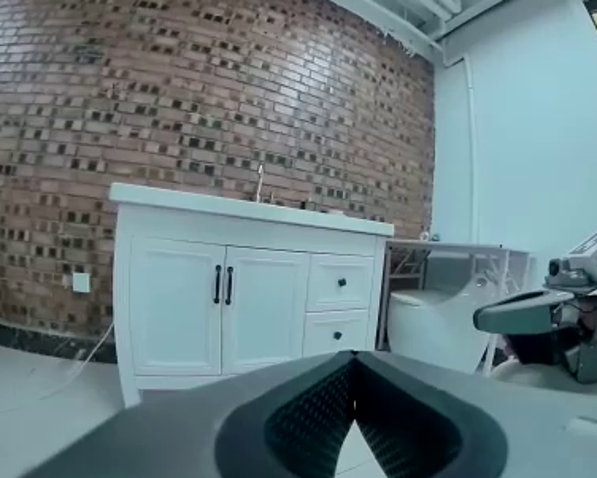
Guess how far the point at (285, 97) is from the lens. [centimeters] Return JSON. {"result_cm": 131.3}
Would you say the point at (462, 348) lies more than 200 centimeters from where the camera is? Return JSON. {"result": false}
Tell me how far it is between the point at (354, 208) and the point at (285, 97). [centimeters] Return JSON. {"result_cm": 80.2}
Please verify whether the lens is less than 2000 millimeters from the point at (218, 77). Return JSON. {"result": true}
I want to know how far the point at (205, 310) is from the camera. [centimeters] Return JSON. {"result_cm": 77.4}
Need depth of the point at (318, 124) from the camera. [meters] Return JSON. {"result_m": 1.389}
